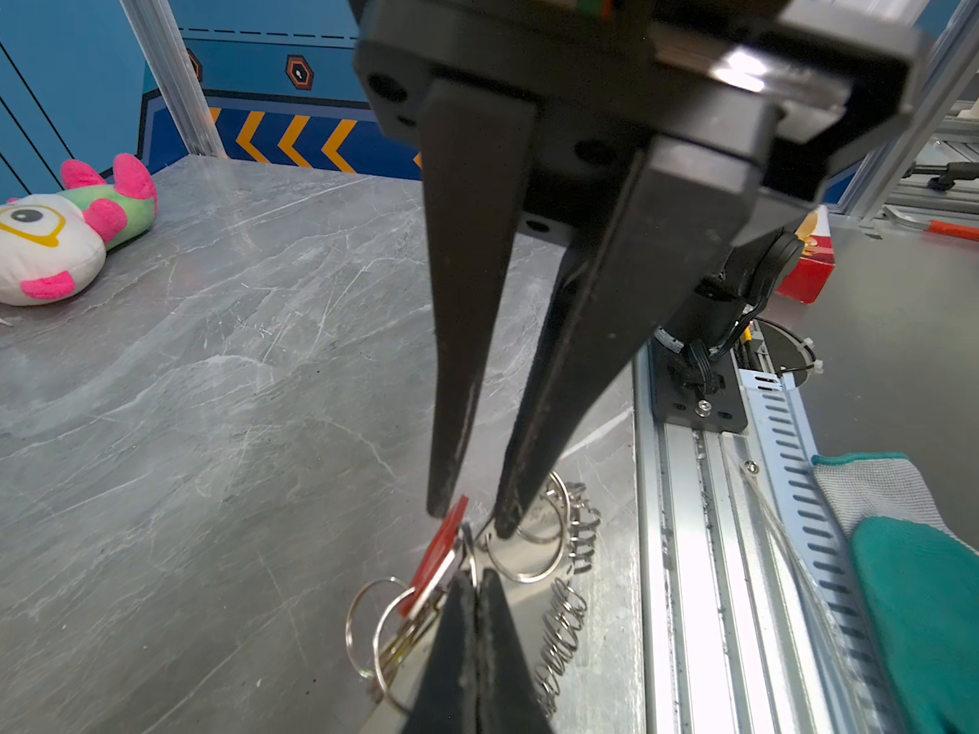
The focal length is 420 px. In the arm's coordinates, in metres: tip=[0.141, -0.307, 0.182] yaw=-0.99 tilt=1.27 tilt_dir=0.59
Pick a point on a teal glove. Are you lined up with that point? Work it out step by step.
Teal glove: at (958, 602)
Going straight down, the gripper lands at: (472, 720)
Offset right in the image ≈ 0.273 m
Offset up in the image ≈ 0.044 m
Image right, in the arm's axes = (cos(yaw), sin(yaw)) = (cos(-0.99), sin(-0.99)) = (0.549, -0.836)
Image up, in the arm's axes = (-sin(yaw), cos(yaw)) = (0.836, 0.549)
Move = offset right · image right + offset up · image up = 0.273 · (0.549, -0.836) + 0.044 · (0.836, 0.549) = (0.187, -0.204) m
New position = tip + move = (0.141, -0.307) + (0.187, -0.204) = (0.328, -0.511) m
Length of the move = √(0.187² + (-0.204)²) = 0.277 m
Lined up (within 0.02 m)? 0.277 ≥ 0.02, so no
